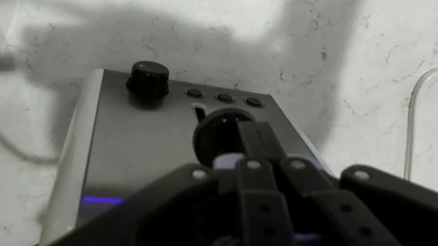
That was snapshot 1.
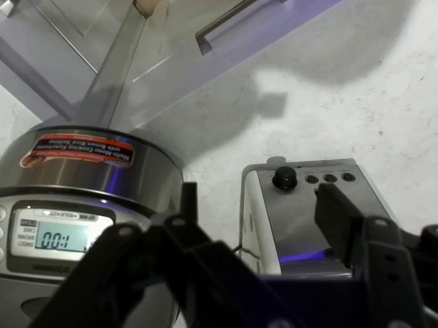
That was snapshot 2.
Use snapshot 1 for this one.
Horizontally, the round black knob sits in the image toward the left.
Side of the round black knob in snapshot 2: right.
